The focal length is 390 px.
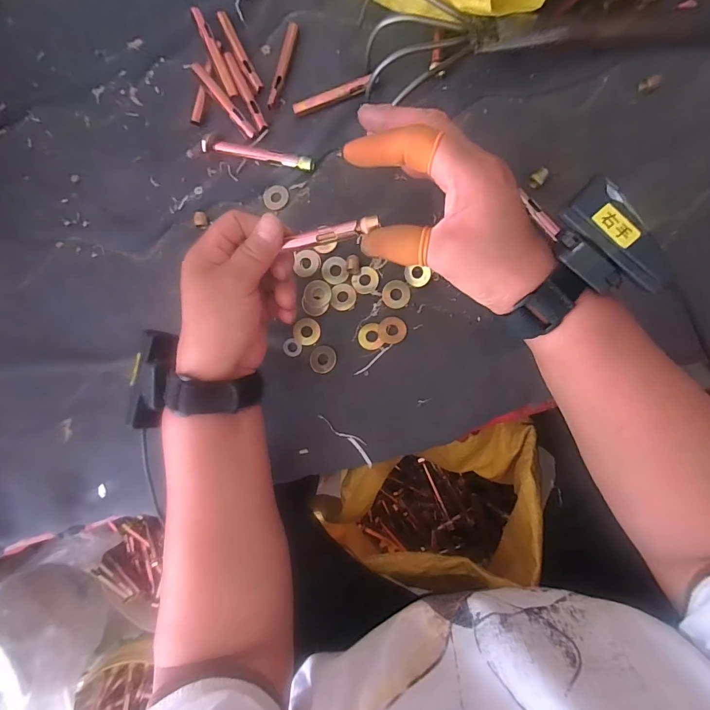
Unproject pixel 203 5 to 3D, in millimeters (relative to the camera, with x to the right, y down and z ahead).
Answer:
(-147, -338, 377)

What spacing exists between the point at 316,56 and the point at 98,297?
1.034 feet

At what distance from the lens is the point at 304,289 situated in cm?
35.2

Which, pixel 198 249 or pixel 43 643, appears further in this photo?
pixel 43 643

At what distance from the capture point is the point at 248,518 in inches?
11.00

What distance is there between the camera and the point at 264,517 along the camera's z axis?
0.963 feet

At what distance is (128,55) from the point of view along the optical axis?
393 mm

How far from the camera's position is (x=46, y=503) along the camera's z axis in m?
0.368

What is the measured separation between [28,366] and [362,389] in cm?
32.1

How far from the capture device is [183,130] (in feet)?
1.252

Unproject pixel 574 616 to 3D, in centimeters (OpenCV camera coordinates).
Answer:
(14.3, 17.0, 25.4)

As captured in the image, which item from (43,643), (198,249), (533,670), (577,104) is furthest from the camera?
(43,643)

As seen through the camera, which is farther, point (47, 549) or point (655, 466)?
point (47, 549)

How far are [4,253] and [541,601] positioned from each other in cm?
57.3

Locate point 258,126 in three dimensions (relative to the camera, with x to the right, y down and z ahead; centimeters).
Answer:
(-9.1, -21.8, 37.1)

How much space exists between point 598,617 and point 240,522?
0.242m

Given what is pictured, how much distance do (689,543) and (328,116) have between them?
1.402 ft

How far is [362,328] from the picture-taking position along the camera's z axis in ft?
1.129

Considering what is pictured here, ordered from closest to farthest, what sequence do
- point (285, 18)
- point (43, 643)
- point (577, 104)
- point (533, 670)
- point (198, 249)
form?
1. point (533, 670)
2. point (198, 249)
3. point (577, 104)
4. point (285, 18)
5. point (43, 643)

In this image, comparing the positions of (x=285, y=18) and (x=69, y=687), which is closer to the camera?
(x=285, y=18)

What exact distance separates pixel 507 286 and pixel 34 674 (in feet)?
2.313

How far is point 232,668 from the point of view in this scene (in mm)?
267

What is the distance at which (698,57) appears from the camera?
326 mm
